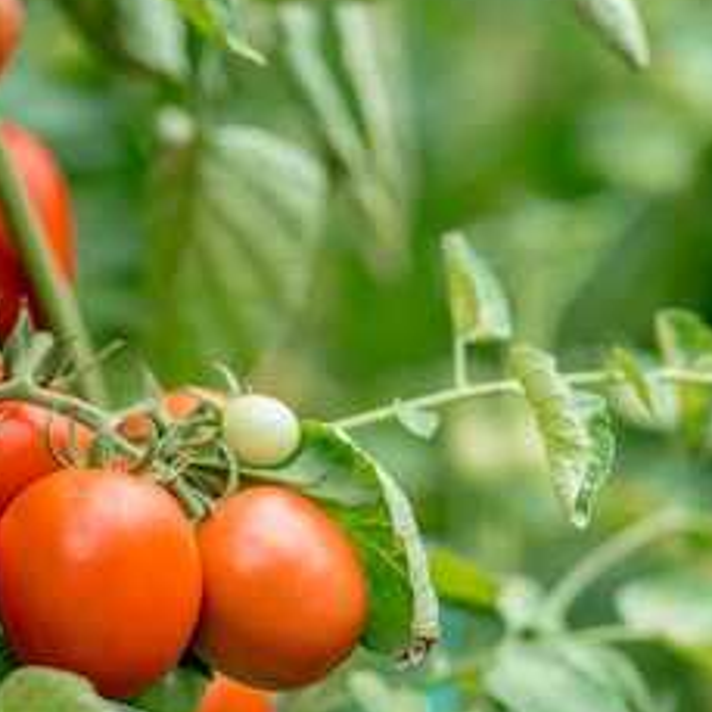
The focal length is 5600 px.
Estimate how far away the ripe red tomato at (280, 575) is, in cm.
127.8
